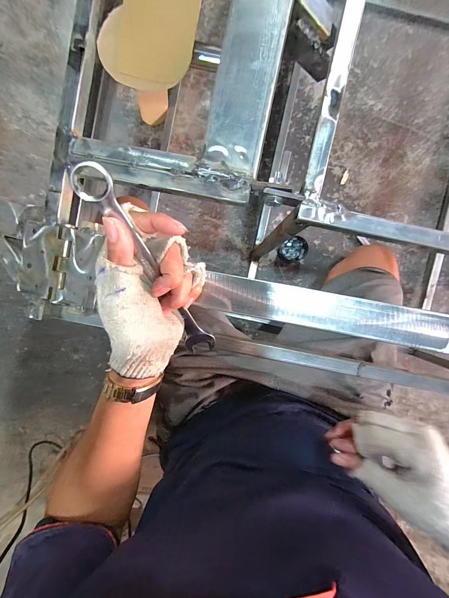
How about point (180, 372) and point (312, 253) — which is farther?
point (312, 253)

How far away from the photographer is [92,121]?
33.0 centimetres

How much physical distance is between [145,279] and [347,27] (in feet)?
1.027

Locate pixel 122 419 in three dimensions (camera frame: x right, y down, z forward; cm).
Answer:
(-10.4, 12.3, 28.1)

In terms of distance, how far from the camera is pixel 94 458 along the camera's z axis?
28.9cm

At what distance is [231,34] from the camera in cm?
27.2

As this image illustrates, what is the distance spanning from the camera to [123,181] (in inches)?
11.55

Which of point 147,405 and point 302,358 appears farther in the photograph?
point 302,358

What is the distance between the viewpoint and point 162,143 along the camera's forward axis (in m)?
0.669

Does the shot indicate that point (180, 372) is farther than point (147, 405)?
Yes

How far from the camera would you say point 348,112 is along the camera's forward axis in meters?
0.679

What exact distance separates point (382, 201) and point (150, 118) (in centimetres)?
60.6

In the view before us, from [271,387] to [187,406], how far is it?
129 millimetres

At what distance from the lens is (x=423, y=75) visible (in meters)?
0.676

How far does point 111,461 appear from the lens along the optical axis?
295 millimetres

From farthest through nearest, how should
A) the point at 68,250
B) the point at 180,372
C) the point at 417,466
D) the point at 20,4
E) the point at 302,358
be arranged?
the point at 20,4
the point at 180,372
the point at 302,358
the point at 68,250
the point at 417,466

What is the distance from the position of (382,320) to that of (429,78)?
30.41 inches

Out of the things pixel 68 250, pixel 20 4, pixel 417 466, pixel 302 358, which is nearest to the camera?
pixel 417 466

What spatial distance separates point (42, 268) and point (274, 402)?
1.133 feet

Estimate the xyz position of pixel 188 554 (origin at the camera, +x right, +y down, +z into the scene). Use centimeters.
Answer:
(-3.0, 21.1, 22.7)

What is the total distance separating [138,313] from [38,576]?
0.808ft

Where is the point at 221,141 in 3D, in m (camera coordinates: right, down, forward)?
(-0.003, -0.161, 0.282)

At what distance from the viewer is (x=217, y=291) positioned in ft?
0.956
